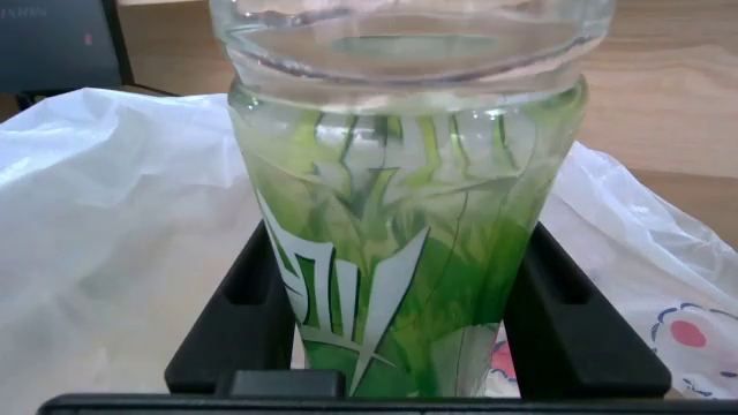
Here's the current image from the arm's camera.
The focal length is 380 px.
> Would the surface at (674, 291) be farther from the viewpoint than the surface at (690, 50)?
No.
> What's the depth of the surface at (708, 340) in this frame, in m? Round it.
0.15 m.
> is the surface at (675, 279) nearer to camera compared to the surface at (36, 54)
Yes.
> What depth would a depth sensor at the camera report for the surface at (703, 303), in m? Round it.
0.15 m.
